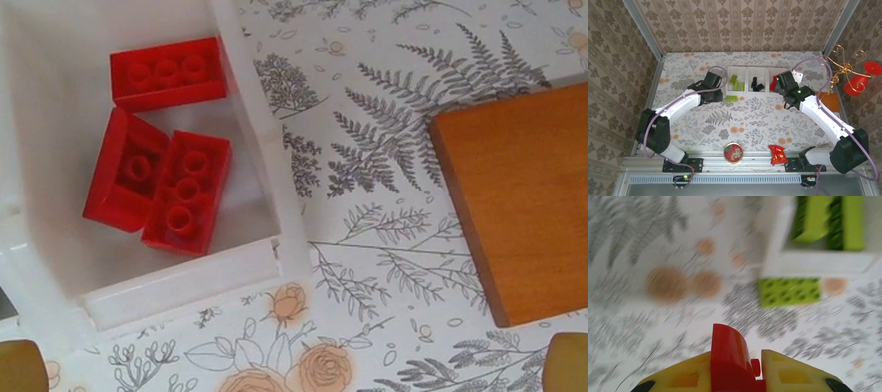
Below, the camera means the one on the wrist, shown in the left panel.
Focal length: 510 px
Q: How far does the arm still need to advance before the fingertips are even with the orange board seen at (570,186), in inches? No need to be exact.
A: 7 inches.
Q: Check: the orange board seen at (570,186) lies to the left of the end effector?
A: No.
